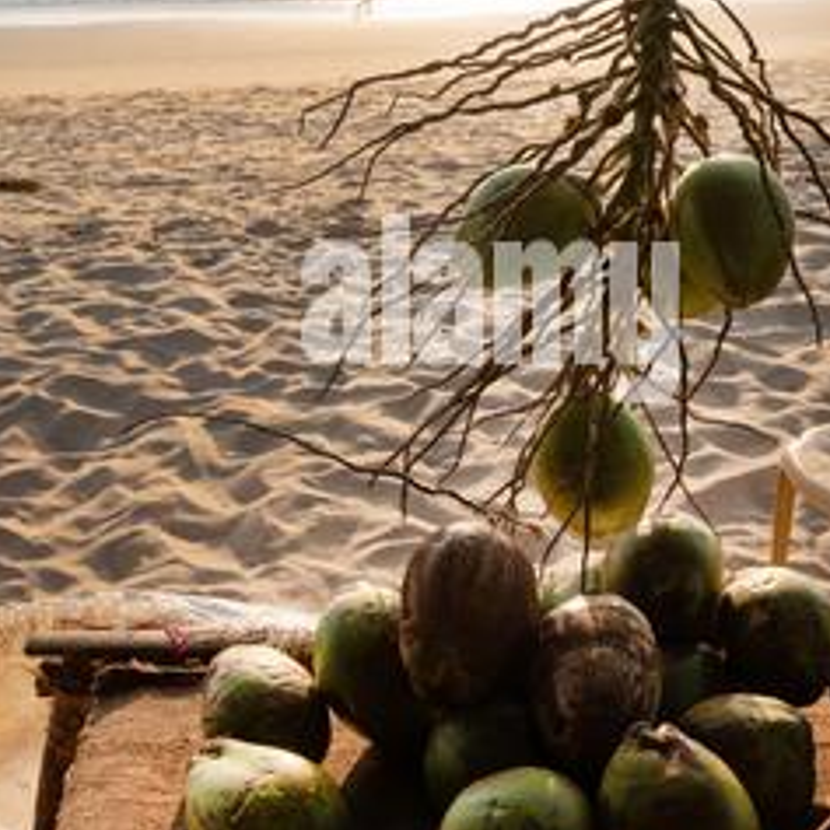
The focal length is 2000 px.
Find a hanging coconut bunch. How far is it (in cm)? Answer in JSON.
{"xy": [586, 208], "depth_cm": 188.4}
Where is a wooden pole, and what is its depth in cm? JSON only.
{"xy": [166, 642], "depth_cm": 248.5}
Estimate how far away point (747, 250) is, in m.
1.856
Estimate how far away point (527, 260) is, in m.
1.897
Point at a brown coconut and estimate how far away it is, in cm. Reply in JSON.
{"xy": [593, 681], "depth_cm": 192.1}
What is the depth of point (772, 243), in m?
1.863
